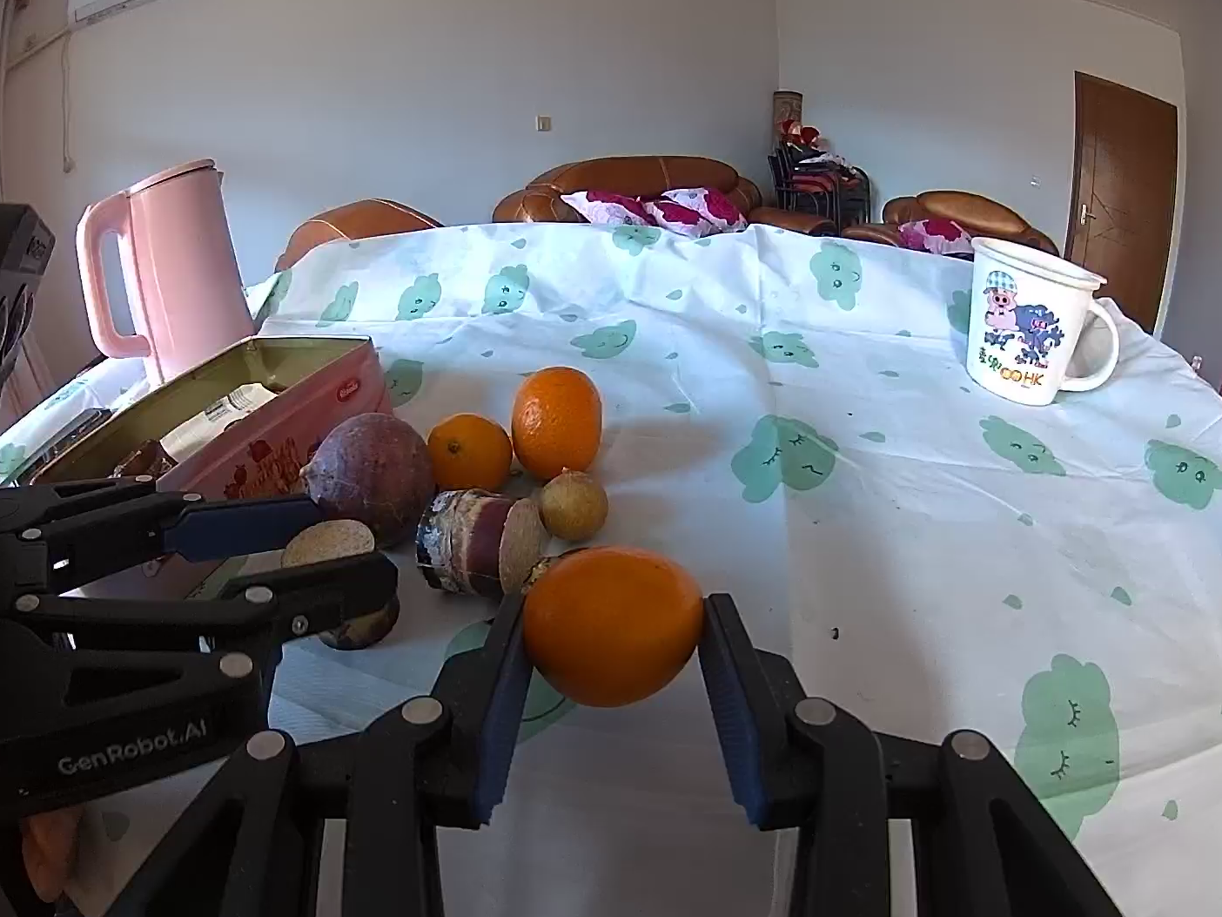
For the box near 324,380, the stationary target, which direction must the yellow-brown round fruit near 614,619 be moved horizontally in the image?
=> left
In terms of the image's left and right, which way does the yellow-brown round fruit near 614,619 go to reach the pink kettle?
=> left
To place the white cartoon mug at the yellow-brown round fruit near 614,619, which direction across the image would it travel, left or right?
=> left
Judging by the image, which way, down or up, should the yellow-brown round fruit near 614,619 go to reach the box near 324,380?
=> up
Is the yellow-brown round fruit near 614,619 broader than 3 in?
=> no
